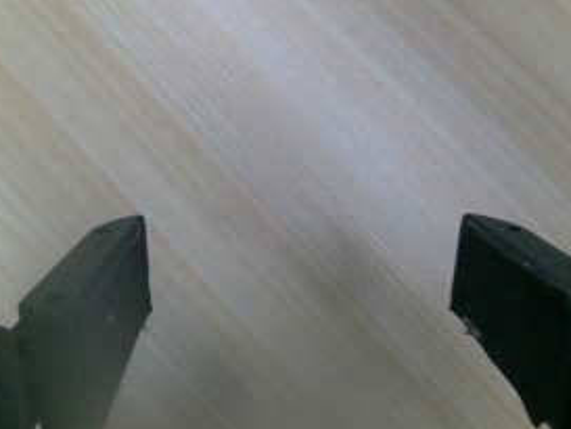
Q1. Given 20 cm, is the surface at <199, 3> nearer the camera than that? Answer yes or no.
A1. yes

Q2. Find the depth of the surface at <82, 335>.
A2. 6.4 cm

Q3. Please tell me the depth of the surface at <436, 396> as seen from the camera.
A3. 15.4 cm

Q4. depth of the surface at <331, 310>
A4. 15.1 cm

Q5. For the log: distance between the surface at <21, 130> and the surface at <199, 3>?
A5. 7.1 cm

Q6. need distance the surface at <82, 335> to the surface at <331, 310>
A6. 9.9 cm

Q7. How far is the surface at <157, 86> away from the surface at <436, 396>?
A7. 13.7 cm

